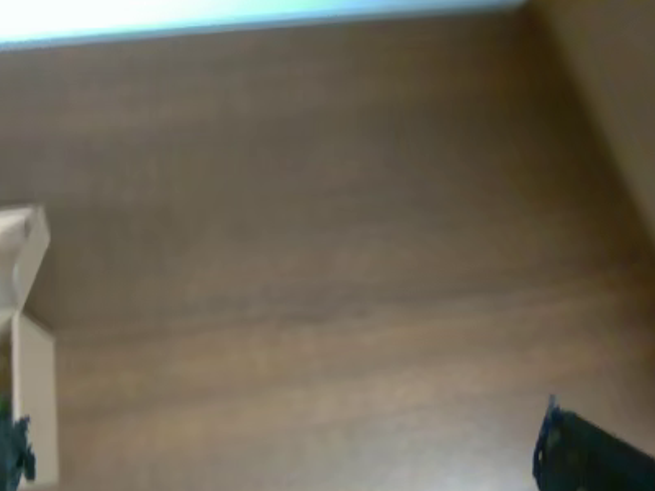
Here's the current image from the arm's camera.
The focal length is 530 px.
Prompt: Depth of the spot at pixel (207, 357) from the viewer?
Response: 528 millimeters.

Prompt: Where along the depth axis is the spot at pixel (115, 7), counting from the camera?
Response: 637 millimeters.

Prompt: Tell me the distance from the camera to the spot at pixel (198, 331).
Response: 537 millimeters.

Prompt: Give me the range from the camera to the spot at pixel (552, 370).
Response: 590 millimeters.

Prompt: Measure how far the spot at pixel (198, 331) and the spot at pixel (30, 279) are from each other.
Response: 168 millimeters.

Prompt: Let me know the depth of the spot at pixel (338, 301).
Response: 577 millimeters.

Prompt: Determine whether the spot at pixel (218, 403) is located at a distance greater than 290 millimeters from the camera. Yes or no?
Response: Yes.

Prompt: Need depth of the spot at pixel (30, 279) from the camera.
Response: 471 millimeters.

